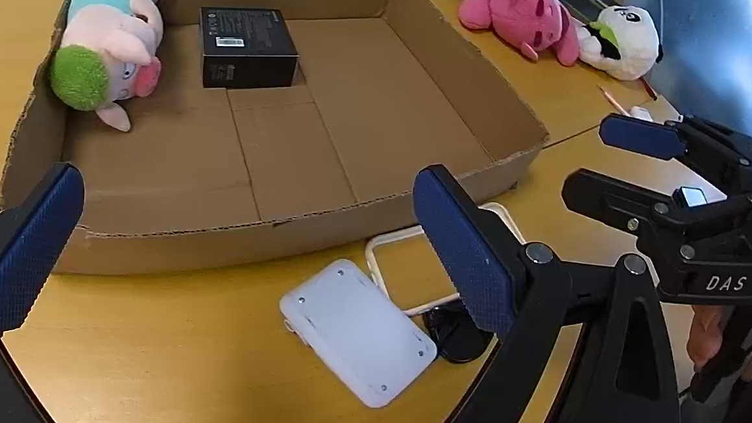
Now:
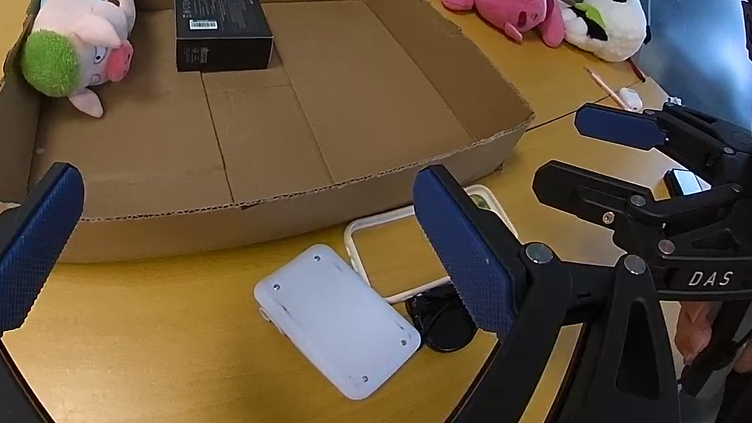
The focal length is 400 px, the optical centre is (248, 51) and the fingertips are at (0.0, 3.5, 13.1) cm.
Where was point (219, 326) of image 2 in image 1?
[245, 337]
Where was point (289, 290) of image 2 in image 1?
[314, 303]
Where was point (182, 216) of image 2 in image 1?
[216, 232]
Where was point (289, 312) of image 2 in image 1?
[313, 323]
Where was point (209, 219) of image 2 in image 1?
[237, 235]
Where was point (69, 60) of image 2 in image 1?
[99, 76]
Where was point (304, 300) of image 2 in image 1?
[328, 312]
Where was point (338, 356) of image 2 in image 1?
[358, 366]
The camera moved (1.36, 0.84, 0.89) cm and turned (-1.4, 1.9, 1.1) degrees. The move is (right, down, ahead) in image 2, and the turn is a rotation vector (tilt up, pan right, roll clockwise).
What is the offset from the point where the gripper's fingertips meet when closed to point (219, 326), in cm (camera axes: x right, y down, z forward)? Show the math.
In image 1: (245, 337)
Lens distortion: too large to triangulate
Depth ≈ 22.1 cm
Right of the camera ≈ -1.9 cm
Down from the camera ≈ 18.4 cm
Offset = (right, down, depth) − fingertips = (-1.9, 18.4, 22.1) − (0.0, 3.5, 13.1) = (-1.9, 14.9, 9.0) cm
Would closing now pinch that exact spot? no
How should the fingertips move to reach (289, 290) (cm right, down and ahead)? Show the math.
In image 1: (314, 303)
Lens distortion: too large to triangulate
Depth ≈ 22.5 cm
Right of the camera ≈ 2.7 cm
Down from the camera ≈ 15.5 cm
Offset = (right, down, depth) − fingertips = (2.7, 15.5, 22.5) − (0.0, 3.5, 13.1) = (2.7, 12.0, 9.4) cm
Would closing now pinch that exact spot? no
